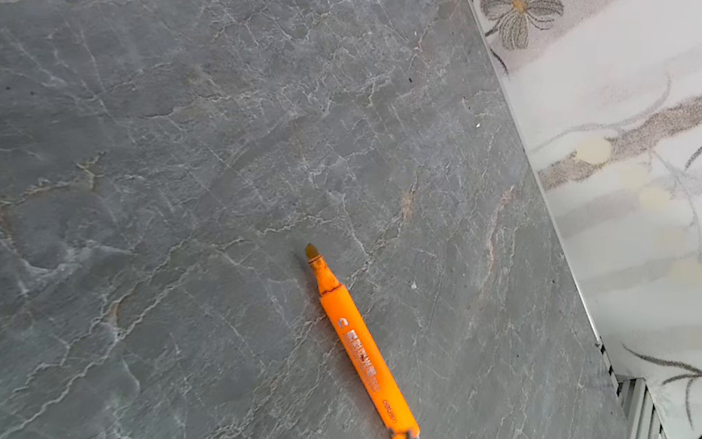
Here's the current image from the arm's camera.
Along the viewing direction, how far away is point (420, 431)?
11 in.
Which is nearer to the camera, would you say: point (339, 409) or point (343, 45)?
Point (339, 409).
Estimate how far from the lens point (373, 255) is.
12 in.
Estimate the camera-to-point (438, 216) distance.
14 in.
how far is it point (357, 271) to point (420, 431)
4 in.
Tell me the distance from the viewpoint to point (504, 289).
16 in.
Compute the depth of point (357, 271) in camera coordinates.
11 in.
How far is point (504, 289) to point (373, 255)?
6 in.
